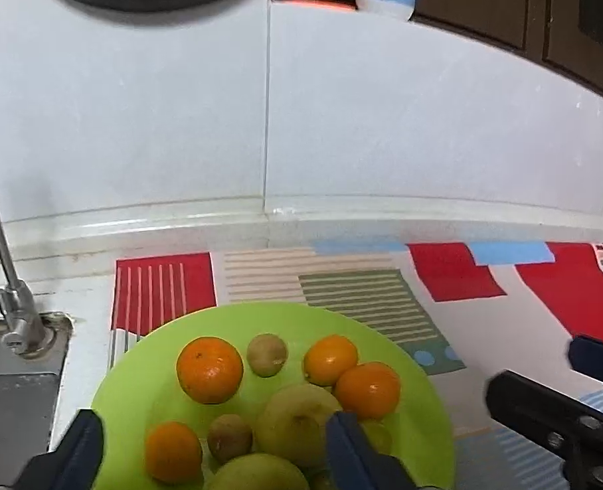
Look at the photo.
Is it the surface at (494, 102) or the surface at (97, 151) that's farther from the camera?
surface at (494, 102)
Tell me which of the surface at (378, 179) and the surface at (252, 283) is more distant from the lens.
surface at (378, 179)
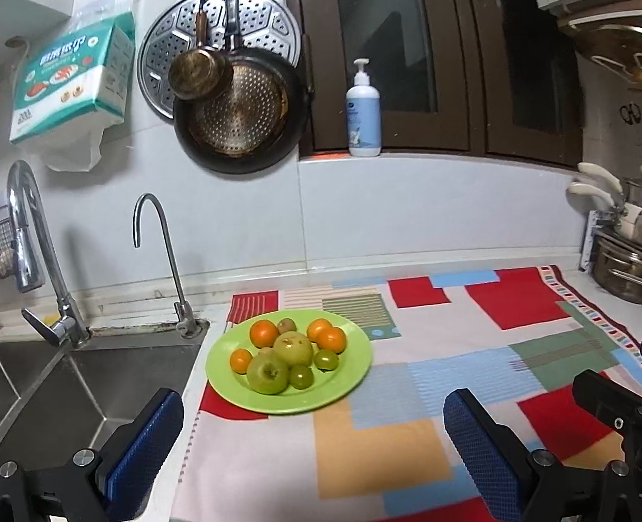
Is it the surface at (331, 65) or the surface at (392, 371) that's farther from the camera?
surface at (331, 65)
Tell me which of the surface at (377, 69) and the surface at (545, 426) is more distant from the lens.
surface at (377, 69)
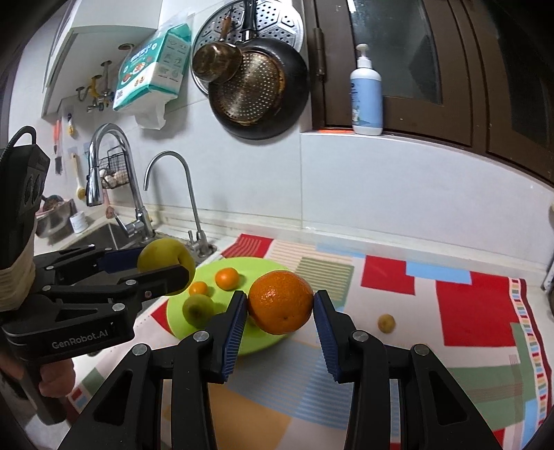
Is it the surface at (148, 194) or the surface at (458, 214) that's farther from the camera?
surface at (148, 194)
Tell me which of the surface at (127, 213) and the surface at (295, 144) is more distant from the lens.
surface at (127, 213)
